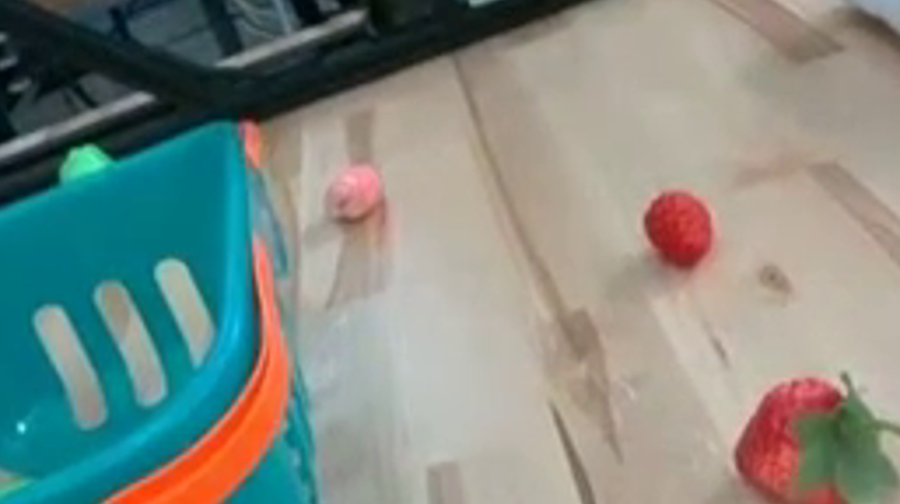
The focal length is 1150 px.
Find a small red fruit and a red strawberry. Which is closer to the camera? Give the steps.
Small red fruit: pixel (681, 225), depth ≈ 41.0 cm
Red strawberry: pixel (814, 463), depth ≈ 28.2 cm
Compare the depths: 28.2 < 41.0
Closer: red strawberry
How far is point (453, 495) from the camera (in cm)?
35.4
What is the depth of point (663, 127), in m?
0.52
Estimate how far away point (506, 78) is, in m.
0.65
